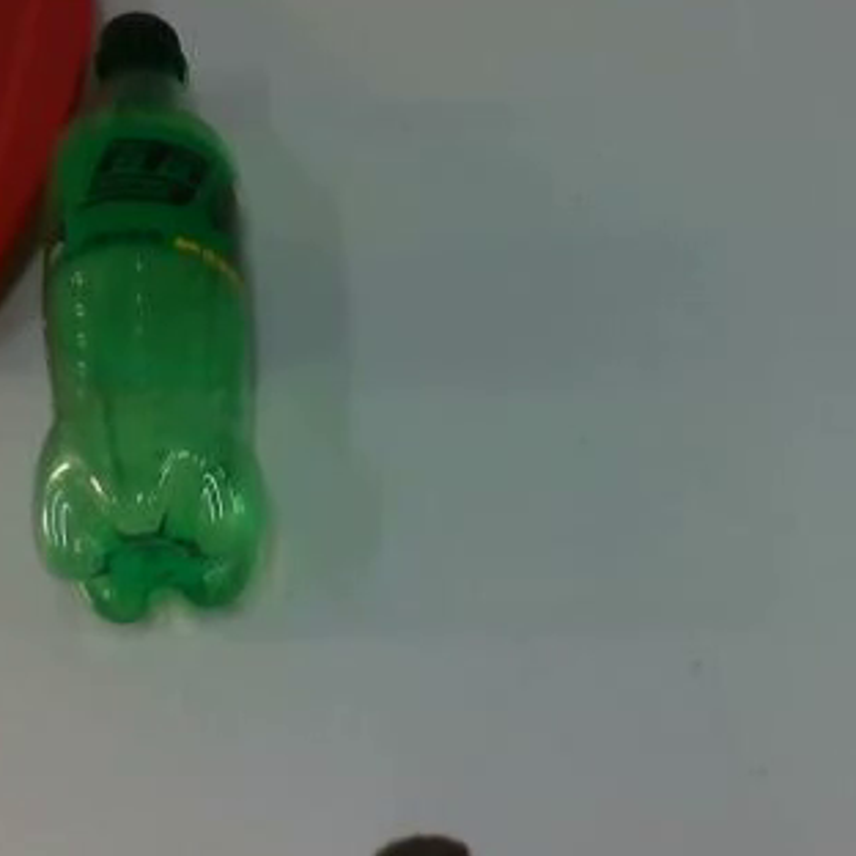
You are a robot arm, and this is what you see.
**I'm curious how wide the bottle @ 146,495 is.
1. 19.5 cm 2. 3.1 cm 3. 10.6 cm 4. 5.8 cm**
4

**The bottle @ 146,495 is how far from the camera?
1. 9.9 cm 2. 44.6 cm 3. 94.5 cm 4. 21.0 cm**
2

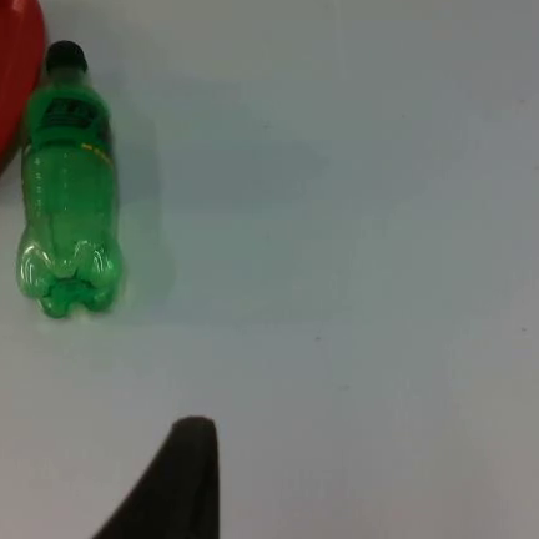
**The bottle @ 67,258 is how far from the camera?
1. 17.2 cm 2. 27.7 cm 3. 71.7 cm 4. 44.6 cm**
4

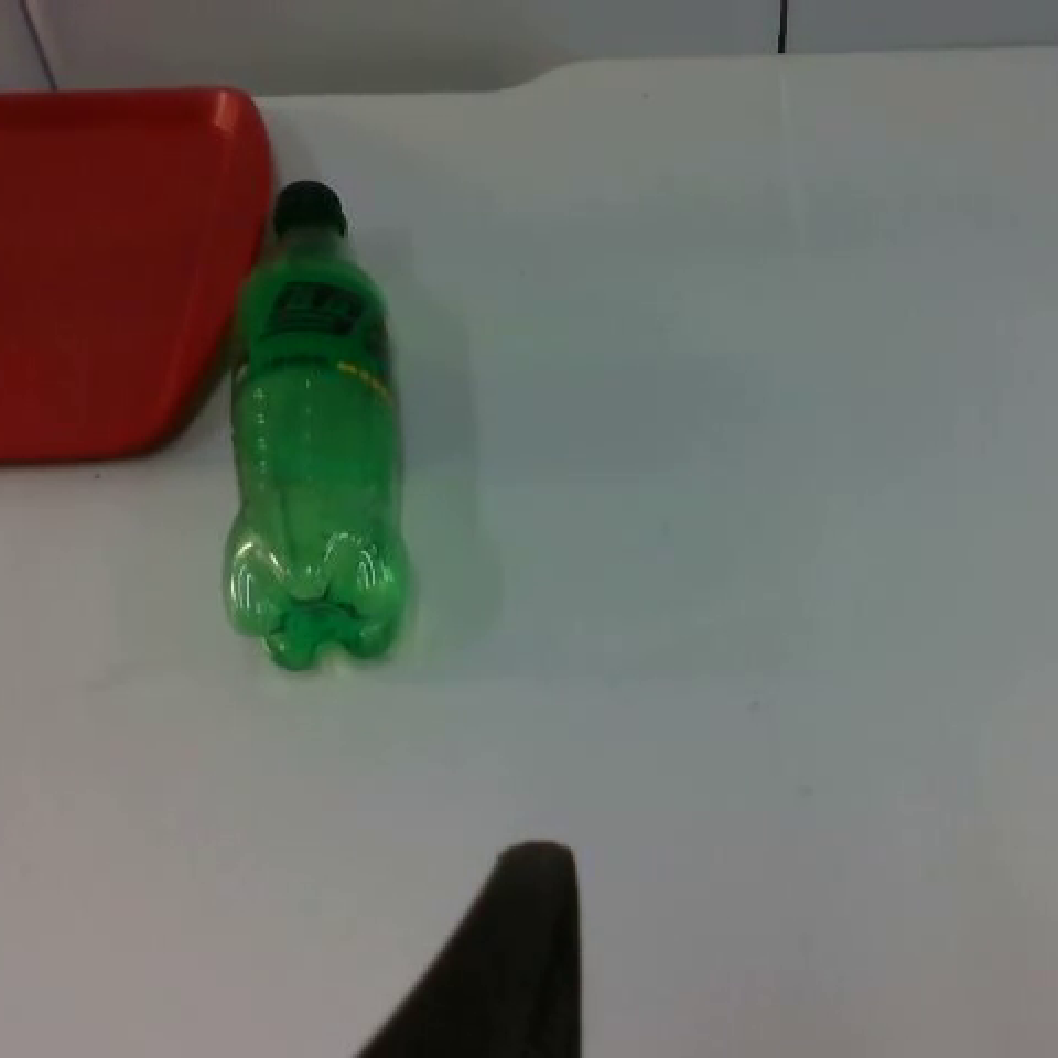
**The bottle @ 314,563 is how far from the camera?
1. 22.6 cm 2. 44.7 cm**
2

